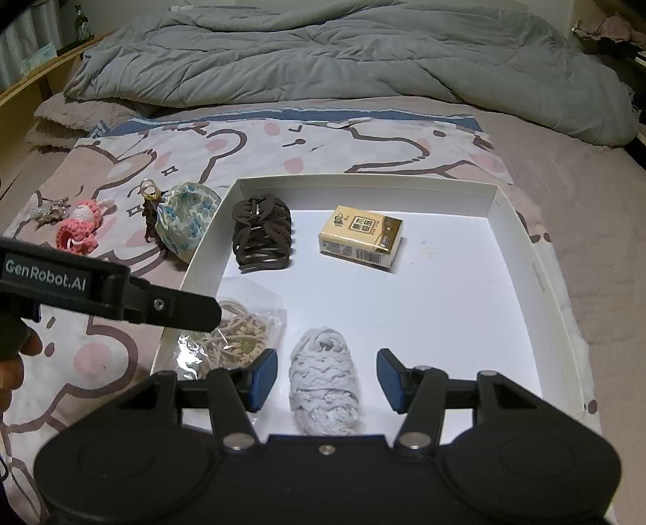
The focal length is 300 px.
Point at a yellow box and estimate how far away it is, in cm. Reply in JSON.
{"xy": [359, 236], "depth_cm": 28.8}
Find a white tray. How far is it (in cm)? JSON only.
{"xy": [465, 301], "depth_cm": 27.0}
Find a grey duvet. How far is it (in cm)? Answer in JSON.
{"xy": [510, 62], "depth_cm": 58.6}
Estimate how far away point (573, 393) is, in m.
0.16
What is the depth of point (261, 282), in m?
0.29
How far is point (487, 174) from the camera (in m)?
0.38
